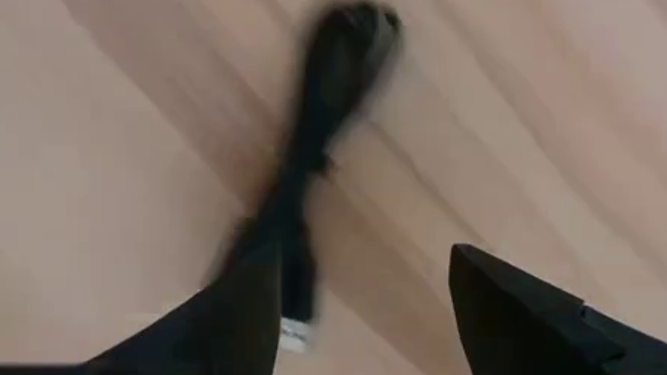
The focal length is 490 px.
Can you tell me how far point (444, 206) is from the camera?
17.6cm

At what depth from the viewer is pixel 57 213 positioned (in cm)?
17.1

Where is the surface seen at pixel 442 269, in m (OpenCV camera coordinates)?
(0.040, 0.030, 0.180)

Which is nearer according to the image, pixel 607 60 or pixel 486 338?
pixel 486 338

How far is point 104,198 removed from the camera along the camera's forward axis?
17.1 cm

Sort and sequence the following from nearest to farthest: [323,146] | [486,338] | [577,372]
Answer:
[577,372] < [486,338] < [323,146]

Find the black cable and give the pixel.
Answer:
(317, 147)

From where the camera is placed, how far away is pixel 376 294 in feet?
0.592

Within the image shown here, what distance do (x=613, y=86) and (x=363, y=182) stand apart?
0.095m

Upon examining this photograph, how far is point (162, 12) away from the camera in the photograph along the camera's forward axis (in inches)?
6.38

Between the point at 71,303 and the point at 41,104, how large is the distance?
0.238 feet

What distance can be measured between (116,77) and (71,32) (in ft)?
0.067

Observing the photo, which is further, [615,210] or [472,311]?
[615,210]

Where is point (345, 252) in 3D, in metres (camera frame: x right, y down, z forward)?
(0.004, 0.024, 0.177)

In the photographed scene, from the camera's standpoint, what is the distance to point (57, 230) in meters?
0.172

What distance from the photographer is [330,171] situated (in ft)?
0.564

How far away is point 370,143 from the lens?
17.1 cm

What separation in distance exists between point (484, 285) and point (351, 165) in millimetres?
89
